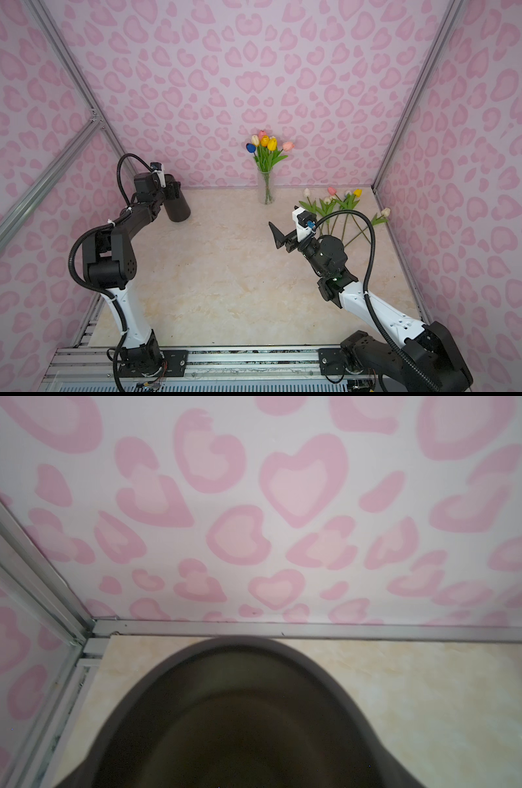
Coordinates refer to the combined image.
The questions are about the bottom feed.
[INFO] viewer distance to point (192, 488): 19 cm
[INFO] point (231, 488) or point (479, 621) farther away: point (479, 621)
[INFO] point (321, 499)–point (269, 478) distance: 5 cm
